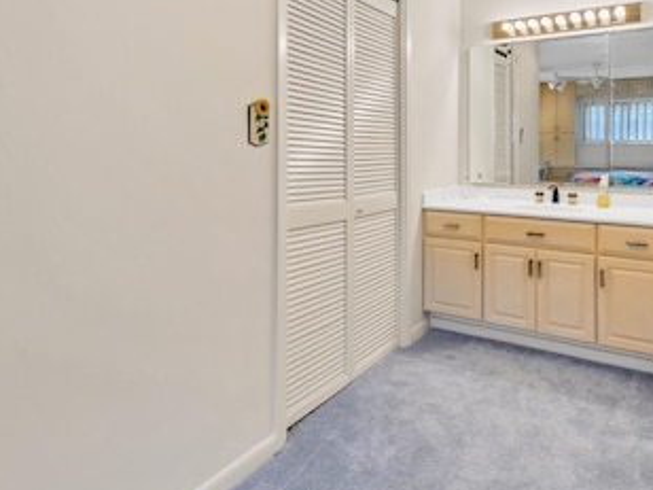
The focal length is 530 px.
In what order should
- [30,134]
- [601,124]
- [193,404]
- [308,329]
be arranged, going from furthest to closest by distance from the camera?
1. [601,124]
2. [308,329]
3. [193,404]
4. [30,134]

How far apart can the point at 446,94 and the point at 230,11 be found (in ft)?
5.99

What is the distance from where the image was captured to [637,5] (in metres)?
2.61

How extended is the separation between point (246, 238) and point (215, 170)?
10.7 inches

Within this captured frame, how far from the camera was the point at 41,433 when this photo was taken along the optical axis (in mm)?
1452

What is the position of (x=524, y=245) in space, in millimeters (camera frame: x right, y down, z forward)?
(1118, -6, 2783)

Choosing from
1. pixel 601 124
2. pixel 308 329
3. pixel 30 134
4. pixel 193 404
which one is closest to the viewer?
pixel 30 134

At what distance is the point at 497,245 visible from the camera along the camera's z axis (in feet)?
9.45

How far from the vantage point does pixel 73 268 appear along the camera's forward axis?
1.47 m

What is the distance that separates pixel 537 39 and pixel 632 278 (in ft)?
5.32

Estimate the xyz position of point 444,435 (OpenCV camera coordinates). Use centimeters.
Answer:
(49, 75, 213)

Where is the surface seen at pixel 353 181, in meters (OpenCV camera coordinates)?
(0.15, -0.32, 2.53)

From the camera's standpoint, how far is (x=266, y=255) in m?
2.01

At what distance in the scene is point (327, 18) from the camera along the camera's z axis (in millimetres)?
2279

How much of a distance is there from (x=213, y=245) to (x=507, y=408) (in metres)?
1.45

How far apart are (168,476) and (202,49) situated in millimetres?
1298

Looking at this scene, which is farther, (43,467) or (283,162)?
(283,162)

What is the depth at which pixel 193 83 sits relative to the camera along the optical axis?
5.55 ft

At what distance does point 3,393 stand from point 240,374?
0.74 metres

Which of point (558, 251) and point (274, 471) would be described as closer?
point (274, 471)

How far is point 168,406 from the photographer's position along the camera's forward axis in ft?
5.69

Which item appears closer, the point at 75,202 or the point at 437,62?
the point at 75,202

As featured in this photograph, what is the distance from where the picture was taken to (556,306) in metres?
2.68
